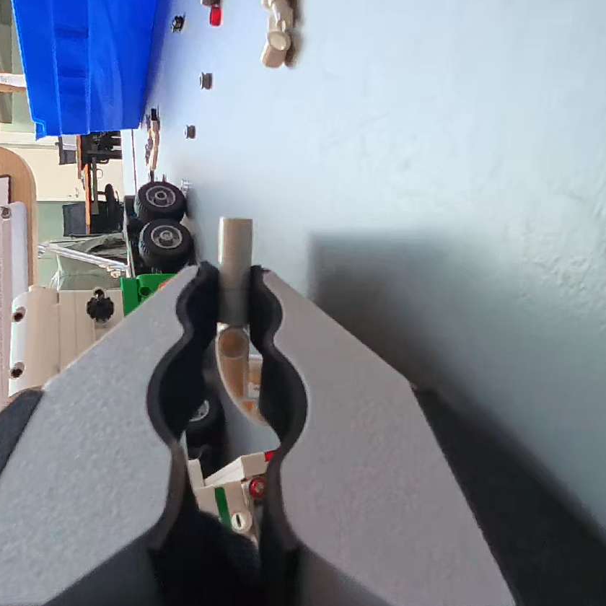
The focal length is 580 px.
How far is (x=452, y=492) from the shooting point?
0.080 m

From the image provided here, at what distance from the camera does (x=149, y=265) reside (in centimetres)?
33.0

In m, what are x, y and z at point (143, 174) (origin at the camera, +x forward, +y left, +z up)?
(0.565, 0.161, 0.125)

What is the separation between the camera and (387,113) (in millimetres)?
127

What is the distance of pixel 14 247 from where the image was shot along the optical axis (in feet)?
1.756

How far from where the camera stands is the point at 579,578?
0.070 metres

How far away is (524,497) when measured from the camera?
0.080 m

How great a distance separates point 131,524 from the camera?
0.069m

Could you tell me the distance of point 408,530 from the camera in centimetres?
7.3

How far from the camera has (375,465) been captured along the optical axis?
0.271 ft
